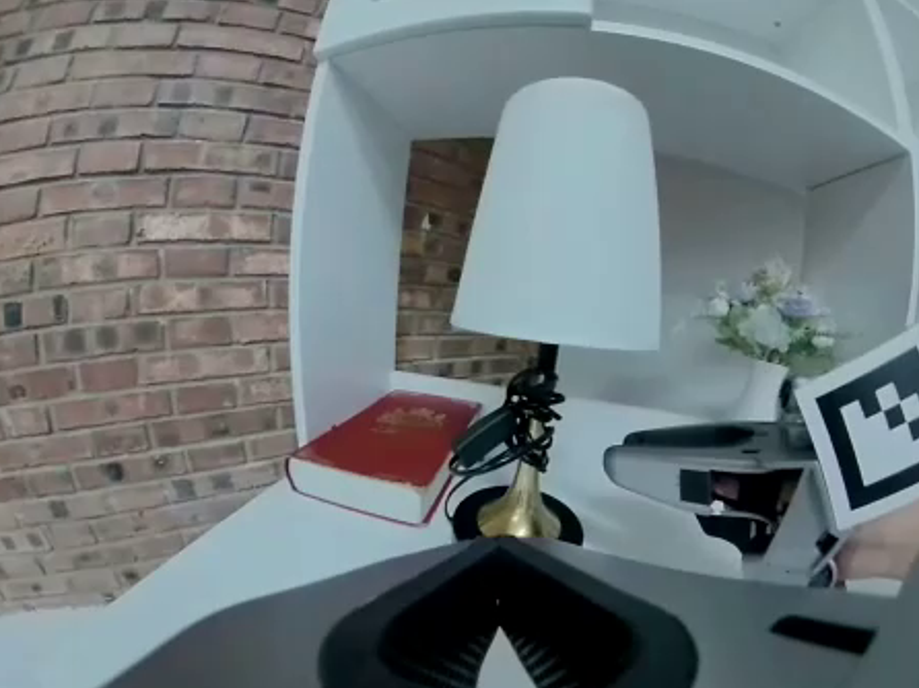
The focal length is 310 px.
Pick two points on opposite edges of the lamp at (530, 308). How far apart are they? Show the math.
Physical size ≈ 12.6 cm
Opposite edges: (456, 306), (658, 314)
Size in pixels = √((658 - 456)² + (314 - 306)²) = 202 px
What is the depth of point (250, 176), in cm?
39.1
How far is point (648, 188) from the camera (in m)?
0.167
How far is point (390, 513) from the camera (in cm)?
29.7
